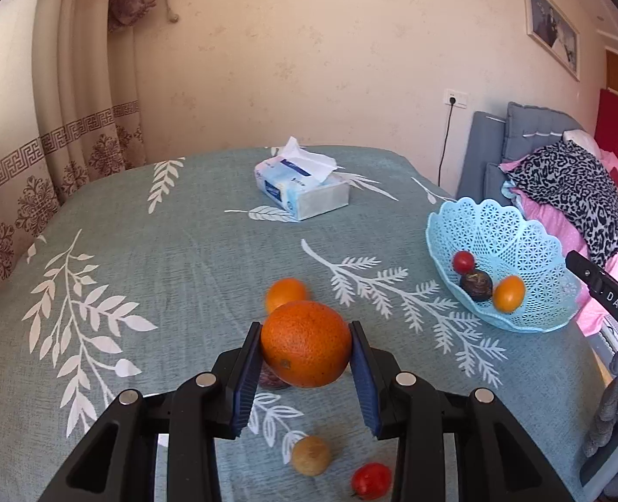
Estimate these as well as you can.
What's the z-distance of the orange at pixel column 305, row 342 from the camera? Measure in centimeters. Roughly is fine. 10 centimeters.
